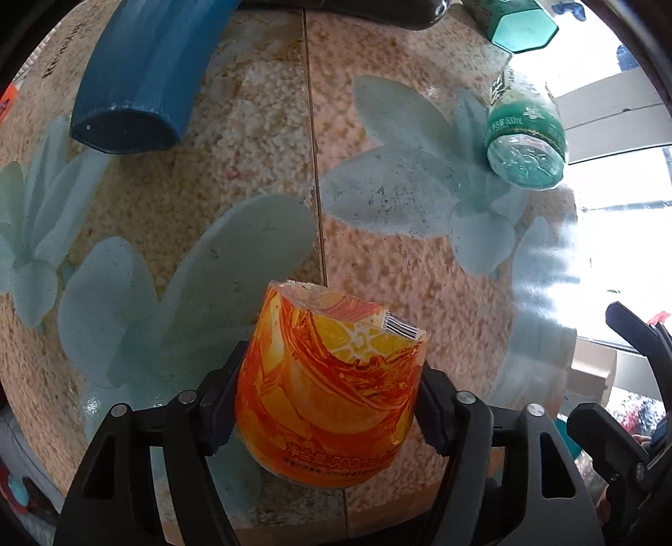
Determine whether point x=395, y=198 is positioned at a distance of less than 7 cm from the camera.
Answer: no
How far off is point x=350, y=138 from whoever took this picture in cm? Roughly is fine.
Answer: 13 cm
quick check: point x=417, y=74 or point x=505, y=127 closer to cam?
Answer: point x=505, y=127
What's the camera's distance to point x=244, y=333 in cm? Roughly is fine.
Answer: 12 cm
